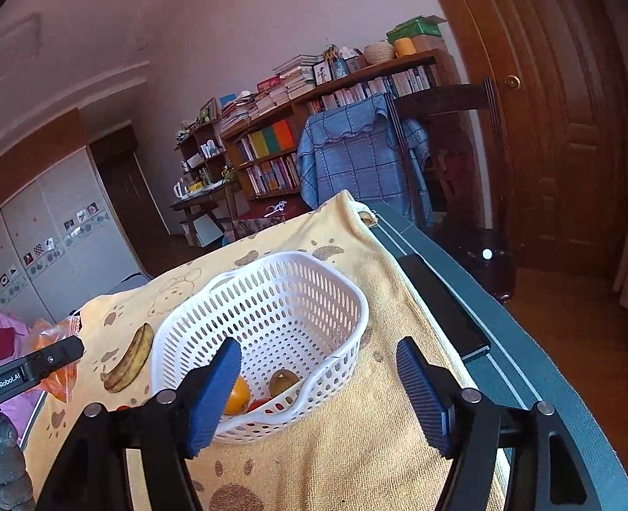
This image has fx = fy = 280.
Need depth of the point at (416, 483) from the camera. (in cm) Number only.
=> 11.4
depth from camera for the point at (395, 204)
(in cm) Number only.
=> 107.9
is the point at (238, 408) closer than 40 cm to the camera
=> Yes
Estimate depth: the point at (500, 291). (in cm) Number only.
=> 58.1
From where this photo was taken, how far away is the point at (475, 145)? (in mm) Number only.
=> 1050
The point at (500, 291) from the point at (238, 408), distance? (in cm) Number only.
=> 66.7
